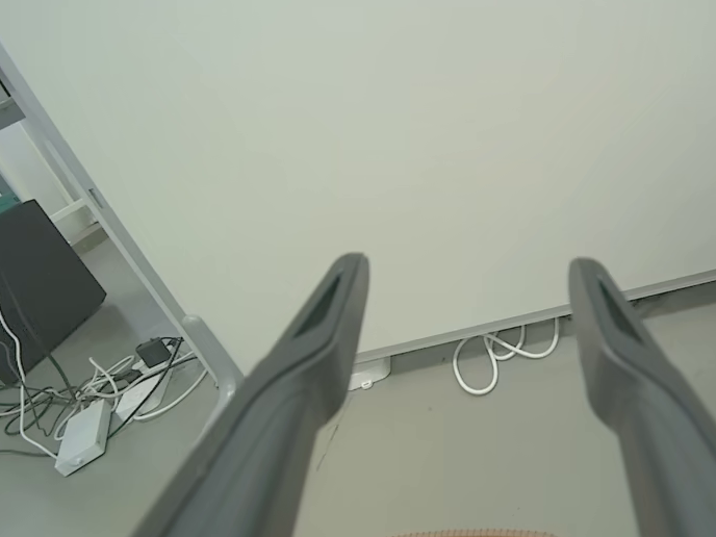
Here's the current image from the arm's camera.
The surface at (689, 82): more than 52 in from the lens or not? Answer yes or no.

no

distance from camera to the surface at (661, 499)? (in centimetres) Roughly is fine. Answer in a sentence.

The distance from the camera to the surface at (661, 499) is 6 cm.

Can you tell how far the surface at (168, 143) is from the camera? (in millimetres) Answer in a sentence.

The depth of the surface at (168, 143) is 823 mm.

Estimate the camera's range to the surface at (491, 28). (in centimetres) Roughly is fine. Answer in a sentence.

The surface at (491, 28) sits 60 cm from the camera.

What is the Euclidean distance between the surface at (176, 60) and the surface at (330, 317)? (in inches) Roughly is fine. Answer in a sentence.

The surface at (176, 60) and the surface at (330, 317) are 30 in apart.

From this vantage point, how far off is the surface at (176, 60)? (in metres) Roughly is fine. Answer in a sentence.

The distance from the camera to the surface at (176, 60) is 0.75 m.

